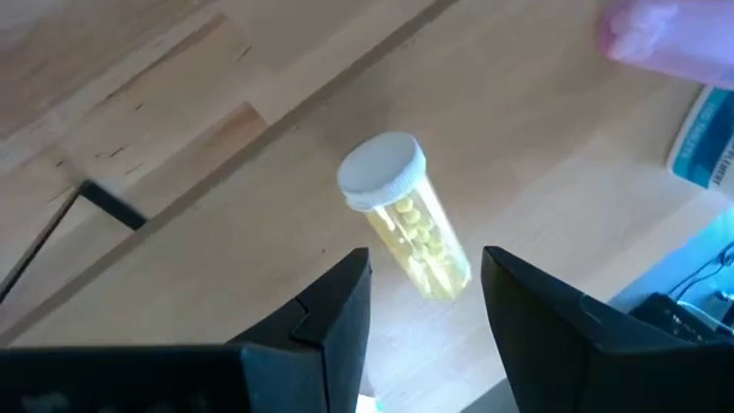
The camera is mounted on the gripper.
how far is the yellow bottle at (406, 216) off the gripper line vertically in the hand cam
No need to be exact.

Up by 1 centimeter

